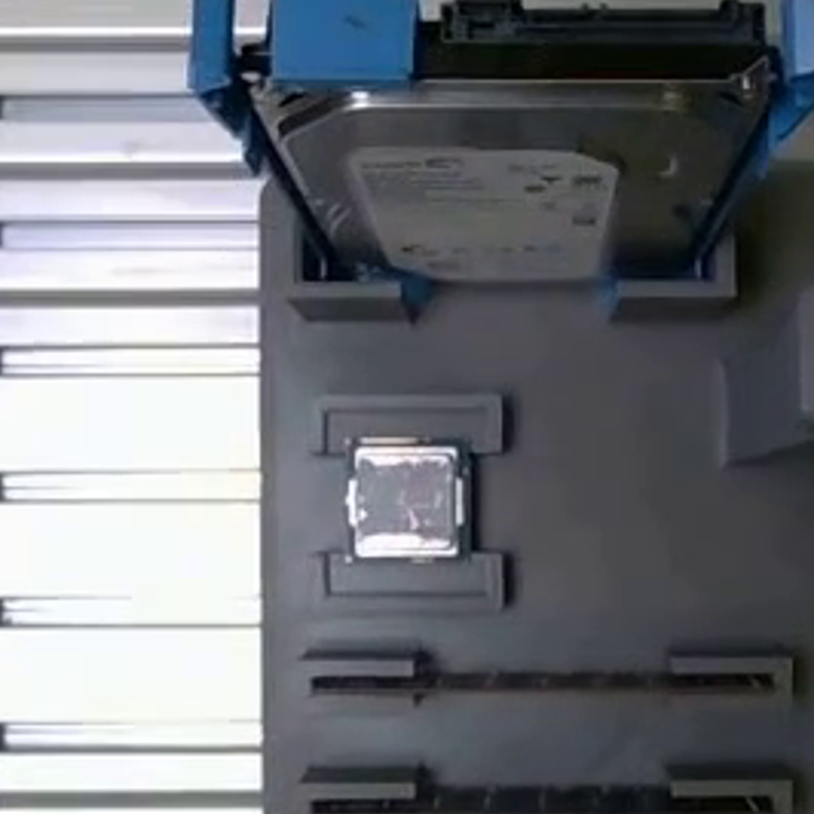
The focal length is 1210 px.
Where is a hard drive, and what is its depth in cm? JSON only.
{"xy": [485, 145], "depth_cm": 24.8}
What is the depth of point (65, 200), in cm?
37.6
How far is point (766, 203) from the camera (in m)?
0.375
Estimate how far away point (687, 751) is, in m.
0.372
